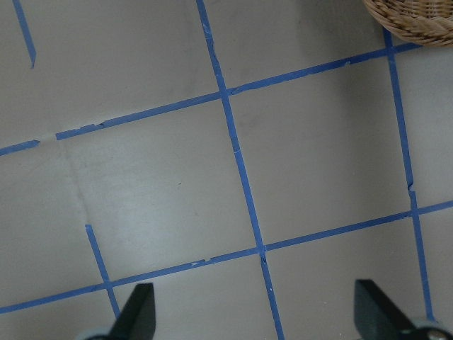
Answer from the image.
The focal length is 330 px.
The basket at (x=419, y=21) lies to the gripper's right.
Pointing the TCP at the basket means moving it in the image up.
To be level with the basket, the gripper must still advance 0.28 meters.
